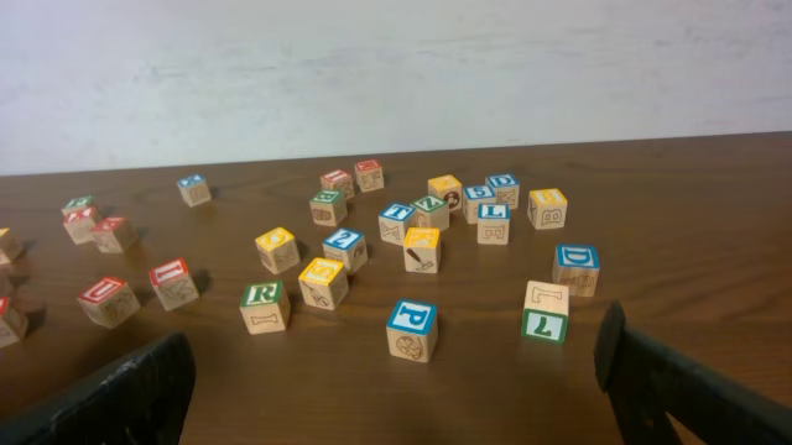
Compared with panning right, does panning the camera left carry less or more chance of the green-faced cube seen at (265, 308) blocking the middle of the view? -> More
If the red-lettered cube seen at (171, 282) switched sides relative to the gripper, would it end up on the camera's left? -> No
